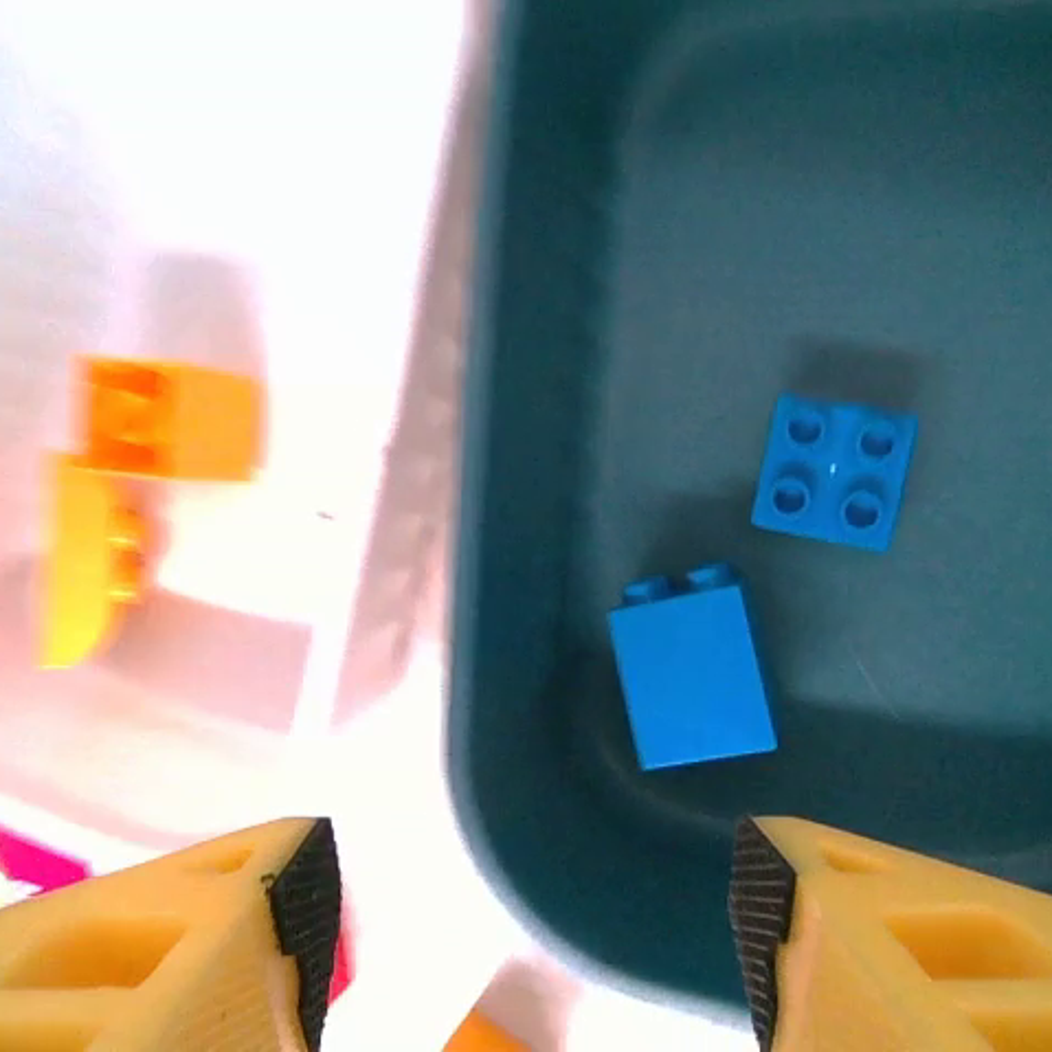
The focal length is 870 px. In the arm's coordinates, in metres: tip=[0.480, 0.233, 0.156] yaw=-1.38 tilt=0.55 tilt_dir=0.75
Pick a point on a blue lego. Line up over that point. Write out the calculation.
Blue lego: at (686, 651)
Where the gripper would land: (683, 691)
Error right in the picture ≈ 0.001 m
Error up in the picture ≈ 0.009 m
Picture right, in the arm's axes = (cos(yaw), sin(yaw)) = (cos(-1.38), sin(-1.38)) = (0.190, -0.982)
Picture up, in the arm's axes = (-sin(yaw), cos(yaw)) = (0.982, 0.190)
Move = error right × picture right + error up × picture up = 0.001 × (0.190, -0.982) + 0.009 × (0.982, 0.190) = (0.009, 0.001) m
Target = tip + move = (0.480, 0.233) + (0.009, 0.001) = (0.489, 0.234) m
Distance to move = √(0.009² + 0.001²) = 0.009 m
Already lined up (within 0.02 m)? 0.009 < 0.02, so yes
